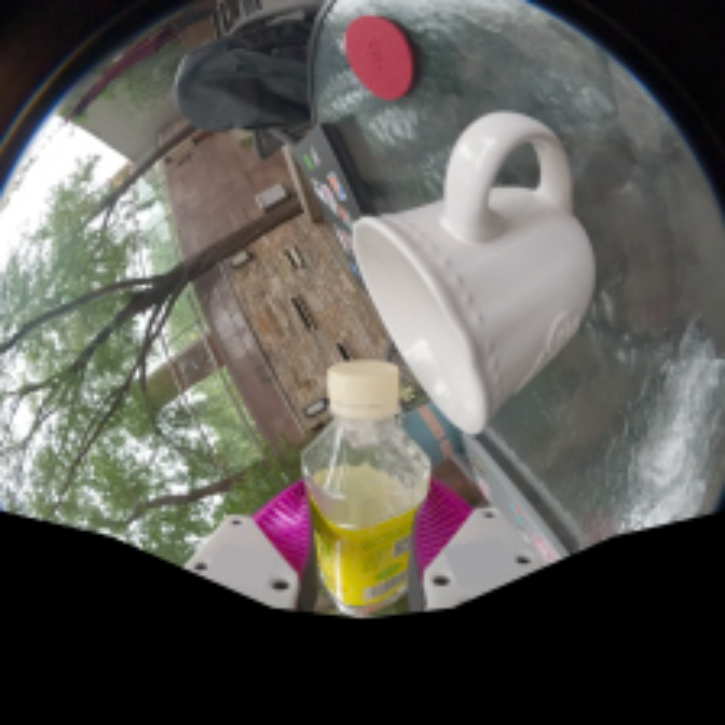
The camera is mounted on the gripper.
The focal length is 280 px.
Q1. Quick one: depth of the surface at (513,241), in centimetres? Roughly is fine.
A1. About 7 centimetres from the camera.

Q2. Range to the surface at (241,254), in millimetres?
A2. Estimated at 3549 millimetres.

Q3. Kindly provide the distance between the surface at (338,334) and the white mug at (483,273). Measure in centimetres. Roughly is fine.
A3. Roughly 362 centimetres in a straight line.

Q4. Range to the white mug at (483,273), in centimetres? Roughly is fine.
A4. It's about 7 centimetres away.

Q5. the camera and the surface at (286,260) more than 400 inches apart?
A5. No

